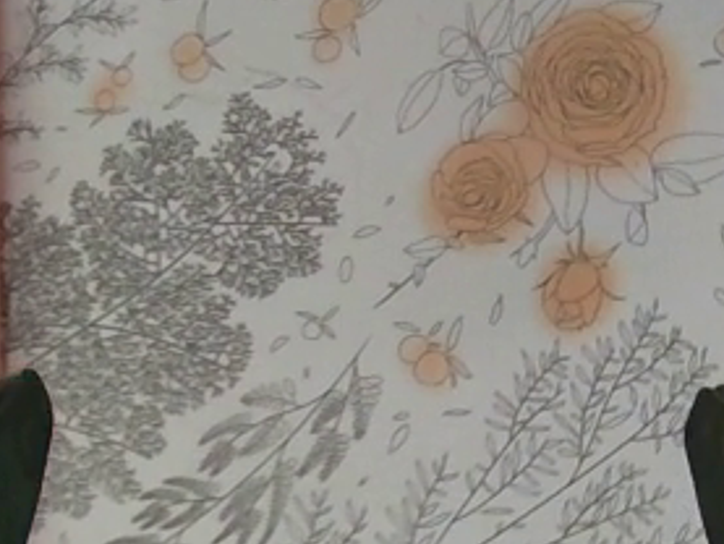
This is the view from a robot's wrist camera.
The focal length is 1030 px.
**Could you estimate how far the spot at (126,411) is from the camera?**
Roughly 31.2 cm.

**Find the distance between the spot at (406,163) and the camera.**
Its depth is about 29.5 cm.

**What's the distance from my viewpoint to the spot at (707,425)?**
It's 14.2 cm away.

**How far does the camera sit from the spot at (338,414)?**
I'd say 29.6 cm.

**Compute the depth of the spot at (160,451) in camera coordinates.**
Roughly 30.9 cm from the viewpoint.

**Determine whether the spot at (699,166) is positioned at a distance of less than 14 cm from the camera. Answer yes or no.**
No

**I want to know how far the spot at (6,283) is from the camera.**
Close to 32.4 cm.

